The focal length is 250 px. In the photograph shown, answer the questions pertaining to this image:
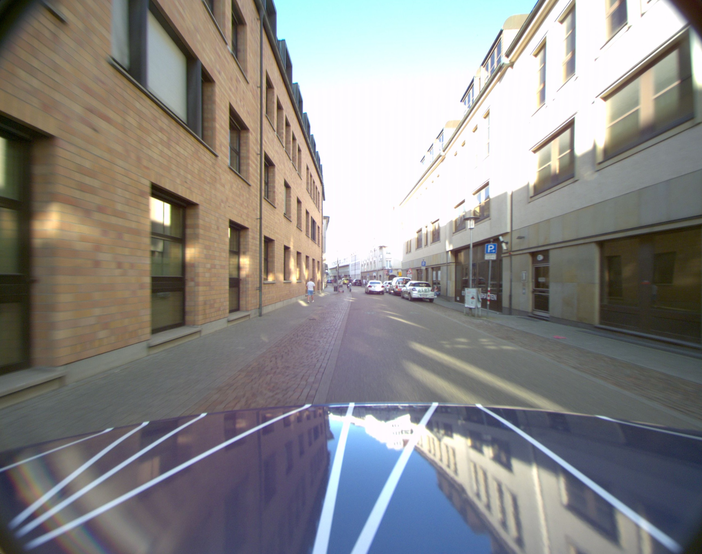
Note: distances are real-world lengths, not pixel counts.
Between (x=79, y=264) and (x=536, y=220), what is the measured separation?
13.4m

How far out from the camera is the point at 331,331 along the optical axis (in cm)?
809

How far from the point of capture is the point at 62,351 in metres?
3.45

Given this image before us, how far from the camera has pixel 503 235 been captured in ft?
40.3

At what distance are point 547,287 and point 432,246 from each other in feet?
47.8

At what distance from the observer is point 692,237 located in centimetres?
537

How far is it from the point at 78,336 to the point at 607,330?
472 inches

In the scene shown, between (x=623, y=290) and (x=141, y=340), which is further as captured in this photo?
(x=623, y=290)

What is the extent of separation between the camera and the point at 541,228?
32.0 ft

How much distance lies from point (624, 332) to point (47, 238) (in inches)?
481

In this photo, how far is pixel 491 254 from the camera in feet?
34.0

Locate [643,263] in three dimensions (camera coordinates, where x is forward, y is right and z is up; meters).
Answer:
(6.28, 7.40, 0.42)

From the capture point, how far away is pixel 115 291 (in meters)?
4.21

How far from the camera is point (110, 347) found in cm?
412

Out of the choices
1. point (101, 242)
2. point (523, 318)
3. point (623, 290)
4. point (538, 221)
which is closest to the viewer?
point (101, 242)

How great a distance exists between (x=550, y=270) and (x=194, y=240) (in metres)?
11.8

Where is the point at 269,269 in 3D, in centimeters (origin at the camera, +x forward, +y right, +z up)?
(1231, -412, 52)

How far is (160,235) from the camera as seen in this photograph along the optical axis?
625 cm

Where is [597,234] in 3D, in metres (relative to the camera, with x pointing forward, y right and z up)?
(7.39, 7.34, 1.35)

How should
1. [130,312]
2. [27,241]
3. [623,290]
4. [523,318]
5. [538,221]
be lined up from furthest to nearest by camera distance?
1. [523,318]
2. [538,221]
3. [623,290]
4. [130,312]
5. [27,241]

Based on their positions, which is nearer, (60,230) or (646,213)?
(60,230)

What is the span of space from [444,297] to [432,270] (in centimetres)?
402

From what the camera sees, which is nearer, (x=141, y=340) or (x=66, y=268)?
(x=66, y=268)
